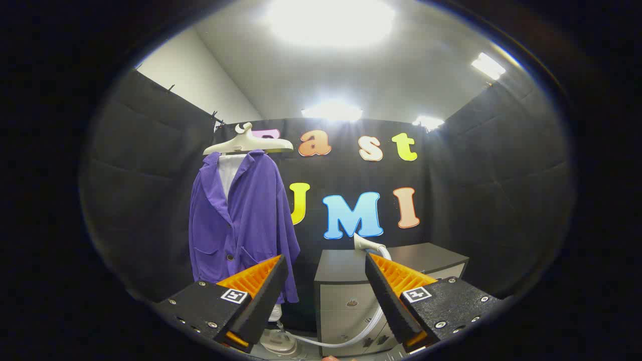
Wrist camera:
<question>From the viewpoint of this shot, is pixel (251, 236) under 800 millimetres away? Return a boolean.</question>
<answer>true</answer>
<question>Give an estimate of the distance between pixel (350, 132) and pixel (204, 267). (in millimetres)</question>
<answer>The estimated distance from pixel (204, 267) to pixel (350, 132) is 1255 millimetres.</answer>
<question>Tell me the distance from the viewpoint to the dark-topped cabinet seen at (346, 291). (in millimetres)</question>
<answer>Relative to the camera, the dark-topped cabinet seen at (346, 291) sits at a depth of 364 millimetres.</answer>
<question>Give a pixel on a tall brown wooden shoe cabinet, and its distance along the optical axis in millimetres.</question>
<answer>I can't see the tall brown wooden shoe cabinet here.</answer>
